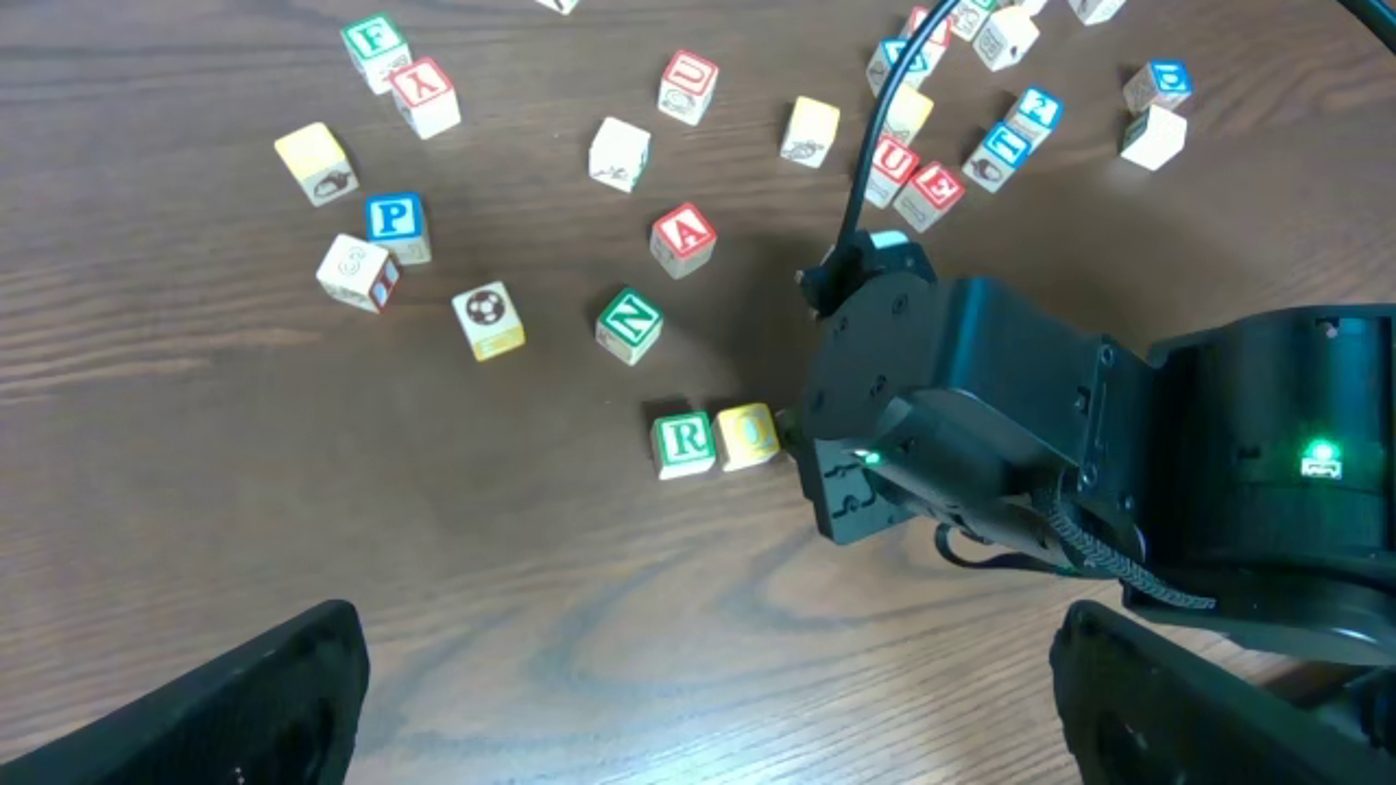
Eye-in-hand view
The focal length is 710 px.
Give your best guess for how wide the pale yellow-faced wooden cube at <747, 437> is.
3.3 cm.
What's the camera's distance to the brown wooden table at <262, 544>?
36.8 cm.
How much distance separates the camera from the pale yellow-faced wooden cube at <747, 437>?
40.1 cm.
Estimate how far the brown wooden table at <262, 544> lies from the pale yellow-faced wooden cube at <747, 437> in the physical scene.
26.3 cm.
